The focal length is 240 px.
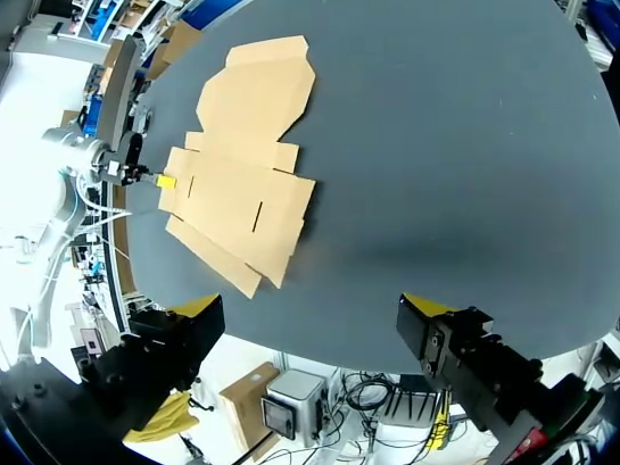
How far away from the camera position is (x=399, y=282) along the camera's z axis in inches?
9.68

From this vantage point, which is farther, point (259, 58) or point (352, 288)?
point (259, 58)

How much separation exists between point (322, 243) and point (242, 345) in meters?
1.51

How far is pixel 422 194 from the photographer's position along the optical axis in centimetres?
22.9

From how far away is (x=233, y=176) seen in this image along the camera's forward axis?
0.36 m

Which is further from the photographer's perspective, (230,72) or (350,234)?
(230,72)

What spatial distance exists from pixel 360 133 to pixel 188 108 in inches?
16.05

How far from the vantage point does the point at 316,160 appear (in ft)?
0.94

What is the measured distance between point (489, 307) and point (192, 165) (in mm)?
522

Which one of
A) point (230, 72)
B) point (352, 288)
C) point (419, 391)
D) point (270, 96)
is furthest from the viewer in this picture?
point (419, 391)

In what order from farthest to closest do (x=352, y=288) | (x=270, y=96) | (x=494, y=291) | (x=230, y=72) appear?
(x=230, y=72) → (x=270, y=96) → (x=352, y=288) → (x=494, y=291)

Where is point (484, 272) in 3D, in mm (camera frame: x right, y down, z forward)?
(180, 45, 199)

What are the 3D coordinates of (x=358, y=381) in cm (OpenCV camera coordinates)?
(22.3, 69.9, 94.6)

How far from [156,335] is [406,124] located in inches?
10.84

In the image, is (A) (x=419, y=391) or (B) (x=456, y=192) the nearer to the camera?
(B) (x=456, y=192)

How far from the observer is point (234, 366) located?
159.2 cm

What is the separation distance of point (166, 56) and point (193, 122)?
161.8 centimetres

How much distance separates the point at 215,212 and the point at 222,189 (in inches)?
1.63

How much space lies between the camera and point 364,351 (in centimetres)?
27.0

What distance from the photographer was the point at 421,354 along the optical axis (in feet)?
0.28

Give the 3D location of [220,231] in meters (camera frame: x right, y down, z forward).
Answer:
(-0.150, -0.001, 0.381)

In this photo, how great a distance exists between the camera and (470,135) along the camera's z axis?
0.641 feet

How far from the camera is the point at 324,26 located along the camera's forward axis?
26.3 centimetres
